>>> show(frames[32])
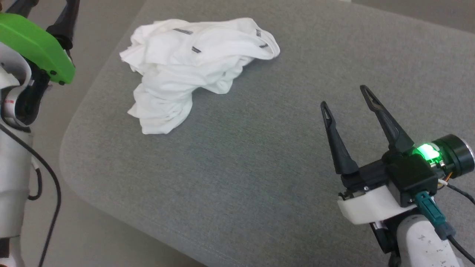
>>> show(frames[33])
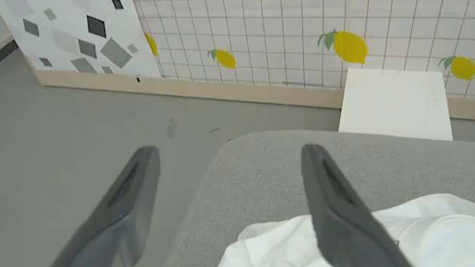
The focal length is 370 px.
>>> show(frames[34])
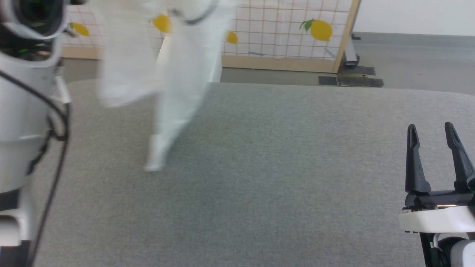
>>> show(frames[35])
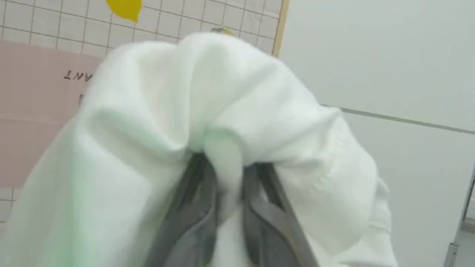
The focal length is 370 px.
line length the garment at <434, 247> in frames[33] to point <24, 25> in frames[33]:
131.6 cm
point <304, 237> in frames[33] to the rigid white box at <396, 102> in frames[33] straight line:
65.0 cm
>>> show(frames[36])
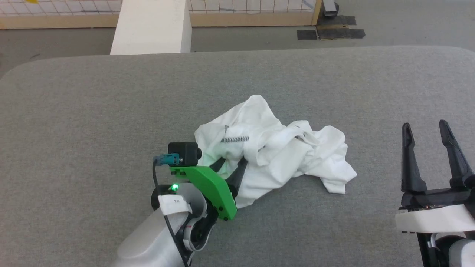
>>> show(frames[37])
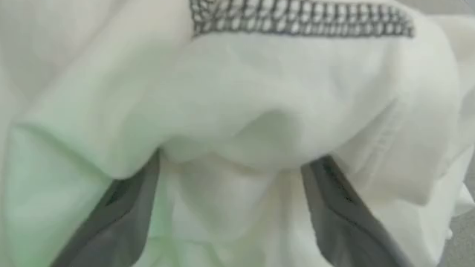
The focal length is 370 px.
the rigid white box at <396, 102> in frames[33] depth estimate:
84.9 cm
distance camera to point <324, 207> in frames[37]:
8.9 cm
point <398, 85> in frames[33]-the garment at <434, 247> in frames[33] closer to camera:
The garment at <434, 247> in frames[33]
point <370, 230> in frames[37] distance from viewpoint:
8.1 cm
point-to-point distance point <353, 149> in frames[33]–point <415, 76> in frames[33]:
54.3 cm
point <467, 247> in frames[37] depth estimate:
25.0 cm
